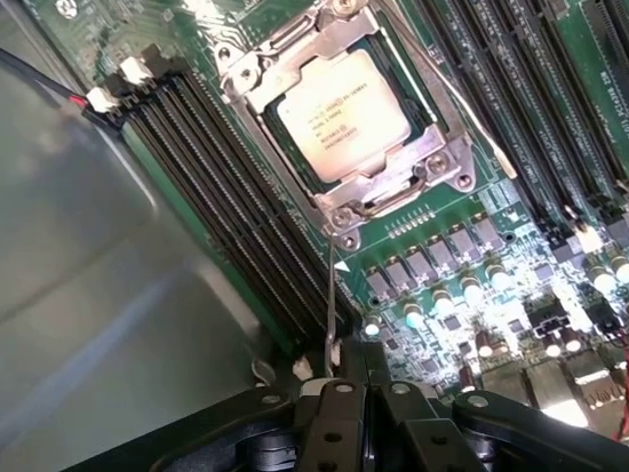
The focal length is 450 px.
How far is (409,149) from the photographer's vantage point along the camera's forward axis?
0.572 ft

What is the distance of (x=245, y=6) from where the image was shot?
0.176m

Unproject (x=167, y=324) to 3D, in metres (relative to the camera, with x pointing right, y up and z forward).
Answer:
(-0.059, -0.035, 0.183)

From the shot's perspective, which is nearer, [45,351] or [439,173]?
[45,351]

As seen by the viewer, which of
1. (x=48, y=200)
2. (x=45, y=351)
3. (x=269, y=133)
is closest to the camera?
(x=45, y=351)

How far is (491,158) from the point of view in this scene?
0.588 ft

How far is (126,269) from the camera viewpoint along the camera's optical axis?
177mm

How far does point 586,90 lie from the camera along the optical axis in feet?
0.531

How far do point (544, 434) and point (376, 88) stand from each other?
12.8 centimetres

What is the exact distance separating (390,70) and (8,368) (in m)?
0.158

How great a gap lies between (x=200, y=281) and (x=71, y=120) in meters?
0.088

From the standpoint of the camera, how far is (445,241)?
195mm

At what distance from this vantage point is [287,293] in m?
0.218

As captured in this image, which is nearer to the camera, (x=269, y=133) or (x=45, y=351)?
(x=45, y=351)

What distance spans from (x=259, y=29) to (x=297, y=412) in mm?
144

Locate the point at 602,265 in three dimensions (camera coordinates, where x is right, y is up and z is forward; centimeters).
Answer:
(12.2, -1.3, 18.6)

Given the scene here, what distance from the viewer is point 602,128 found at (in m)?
0.163

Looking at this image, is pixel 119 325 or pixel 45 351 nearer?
pixel 45 351

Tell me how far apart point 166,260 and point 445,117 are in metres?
0.132

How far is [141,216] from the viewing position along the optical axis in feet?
0.650

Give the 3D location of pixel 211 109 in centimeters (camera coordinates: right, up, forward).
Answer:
(-4.3, 5.3, 18.9)

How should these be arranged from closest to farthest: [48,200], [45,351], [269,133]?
1. [45,351]
2. [48,200]
3. [269,133]
